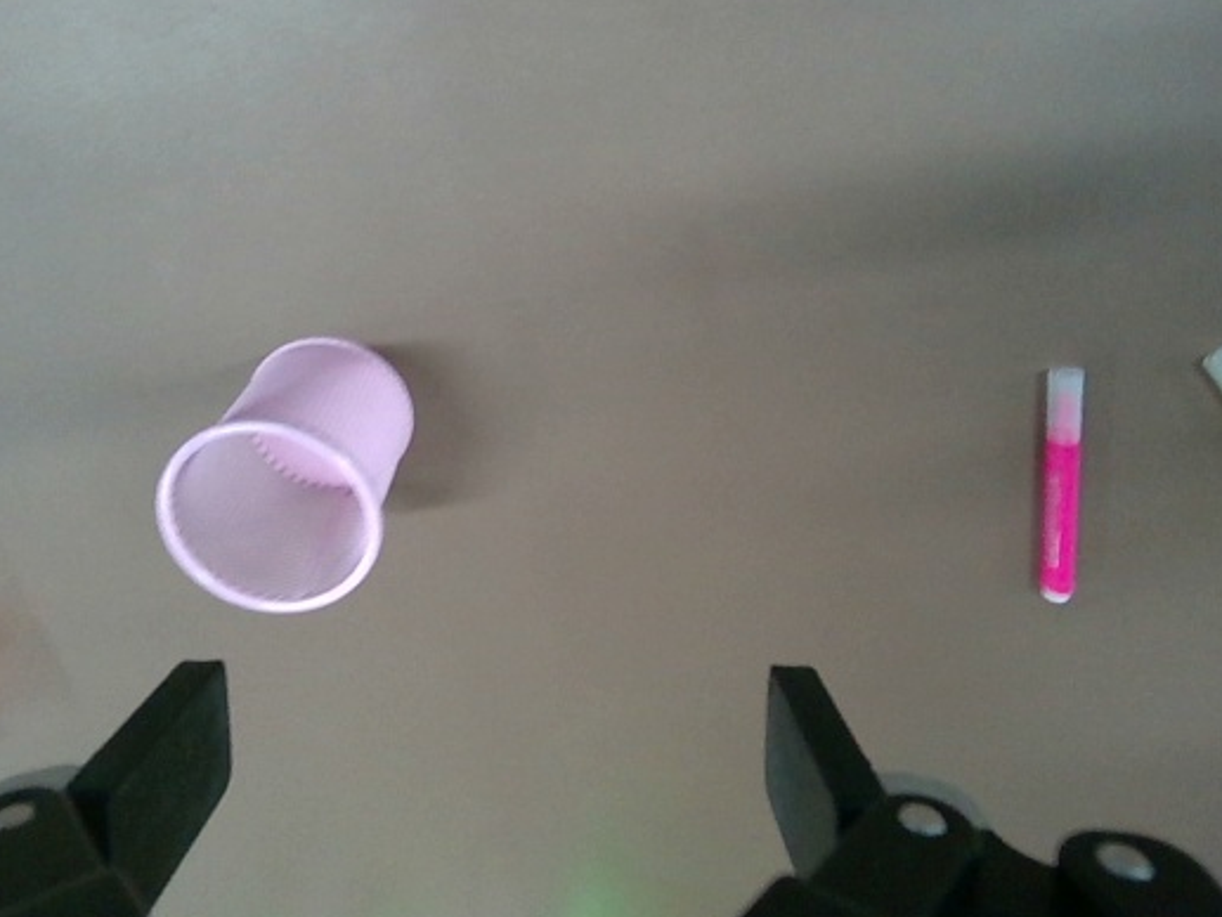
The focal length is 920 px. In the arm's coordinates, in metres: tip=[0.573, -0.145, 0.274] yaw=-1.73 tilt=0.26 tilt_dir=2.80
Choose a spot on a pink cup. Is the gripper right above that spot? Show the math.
Pink cup: at (268, 502)
Spot straight below the gripper: (560, 303)
Error right in the picture ≈ -0.142 m
Error up in the picture ≈ -0.090 m
Picture right, in the arm's axes = (cos(yaw), sin(yaw)) = (cos(-1.73), sin(-1.73)) = (-0.159, -0.987)
Picture up, in the arm's axes = (-sin(yaw), cos(yaw)) = (0.987, -0.159)
Move = error right × picture right + error up × picture up = -0.142 × (-0.159, -0.987) + (-0.090) × (0.987, -0.159) = (-0.066, 0.154) m
Goal = tip + move = (0.573, -0.145) + (-0.066, 0.154) = (0.507, 0.009) m
Length of the move = √((-0.066)² + 0.154²) = 0.168 m
Lined up (within 0.02 m)? 0.168 ≥ 0.02, so no
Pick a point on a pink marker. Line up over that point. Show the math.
Pink marker: at (1064, 384)
Spot straight below the gripper: (560, 303)
Error right in the picture ≈ 0.241 m
Error up in the picture ≈ -0.043 m
Picture right, in the arm's axes = (cos(yaw), sin(yaw)) = (cos(-1.73), sin(-1.73)) = (-0.159, -0.987)
Picture up, in the arm's axes = (-sin(yaw), cos(yaw)) = (0.987, -0.159)
Move = error right × picture right + error up × picture up = 0.241 × (-0.159, -0.987) + (-0.043) × (0.987, -0.159) = (-0.081, -0.231) m
Goal = tip + move = (0.573, -0.145) + (-0.081, -0.231) = (0.492, -0.376) m
Length of the move = √((-0.081)² + (-0.231)²) = 0.245 m
Lined up before moving (within 0.02 m)? 0.245 ≥ 0.02, so no
